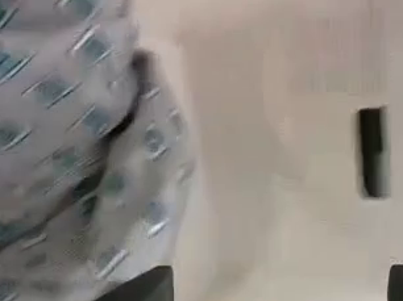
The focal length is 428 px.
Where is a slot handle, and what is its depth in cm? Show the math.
Position in the image: (373, 151)
Endpoints: (370, 108), (376, 198)
Size in the image = √((376 - 370)² + (198 - 108)²) = 90 px
True size ≈ 7.7 cm
Distance = focal length × true size / size in the image = 428 × 7.7 / 90 = 36.6 cm
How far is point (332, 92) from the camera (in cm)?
36.5
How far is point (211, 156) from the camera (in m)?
0.440
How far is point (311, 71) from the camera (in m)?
0.367
